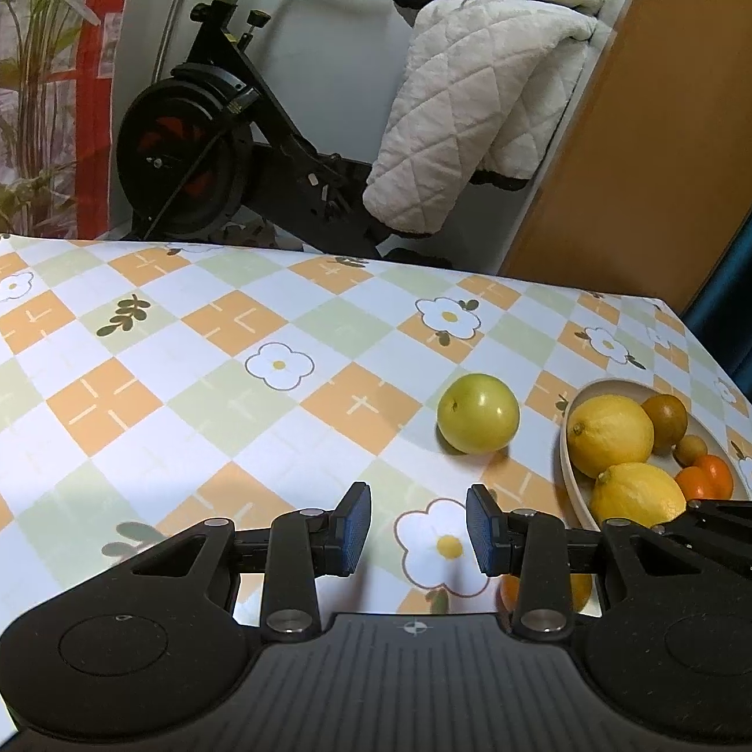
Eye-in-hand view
Q1. If you trim the photo inward from its right edge, which gets cut off first, the green fruit at (479, 410) or the orange at (714, 465)?
A1. the orange

Q2. If the green fruit at (479, 410) is struck on the side facing away from the orange at (714, 465), which way does it get knocked from the camera's view, right or left?
A2. right

